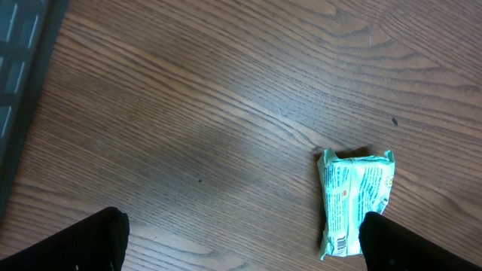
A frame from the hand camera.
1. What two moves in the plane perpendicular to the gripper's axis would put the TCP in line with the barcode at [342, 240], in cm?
10.4 centimetres to the right; 13.5 centimetres down
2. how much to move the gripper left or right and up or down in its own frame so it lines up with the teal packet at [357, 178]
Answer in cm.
11.4 centimetres to the right; 6.9 centimetres down
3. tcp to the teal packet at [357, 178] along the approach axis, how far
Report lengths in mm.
126 millimetres
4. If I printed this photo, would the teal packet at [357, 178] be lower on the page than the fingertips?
no
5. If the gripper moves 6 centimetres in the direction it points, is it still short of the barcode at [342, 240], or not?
yes
